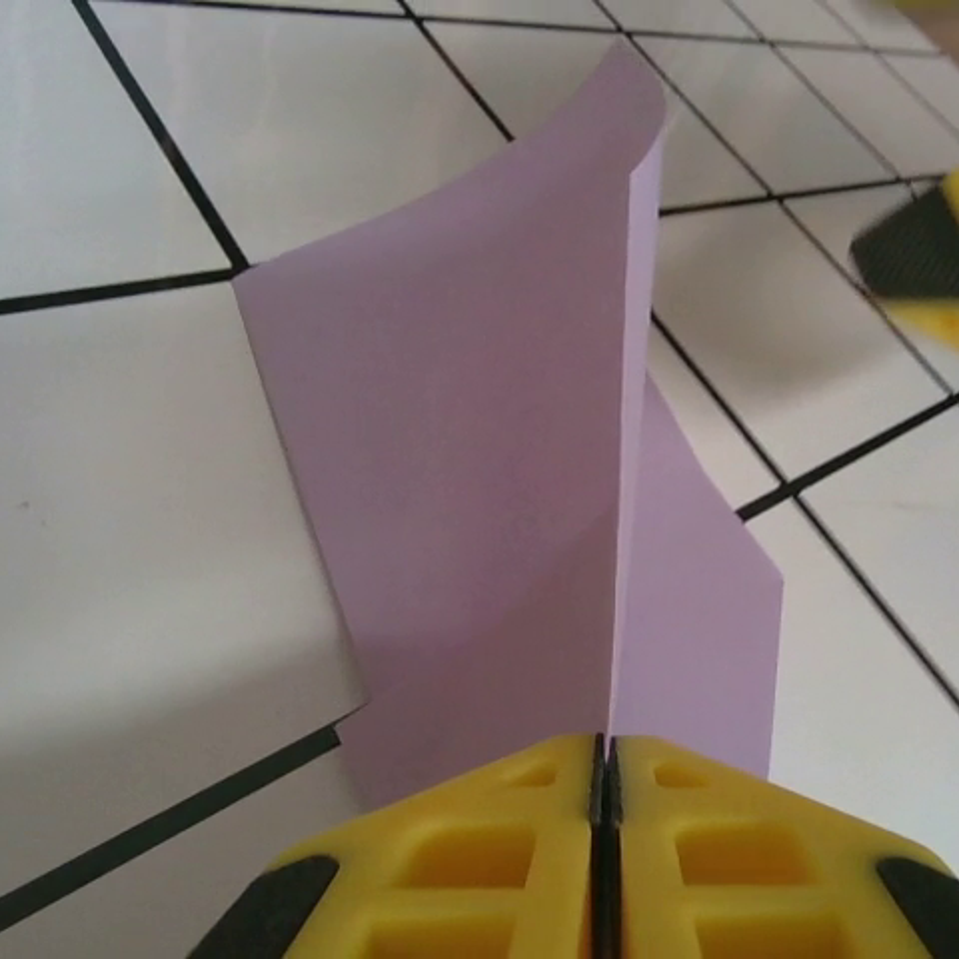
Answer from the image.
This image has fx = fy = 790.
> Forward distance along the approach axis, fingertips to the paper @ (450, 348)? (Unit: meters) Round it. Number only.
0.11
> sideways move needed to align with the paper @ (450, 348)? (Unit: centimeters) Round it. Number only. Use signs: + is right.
-4
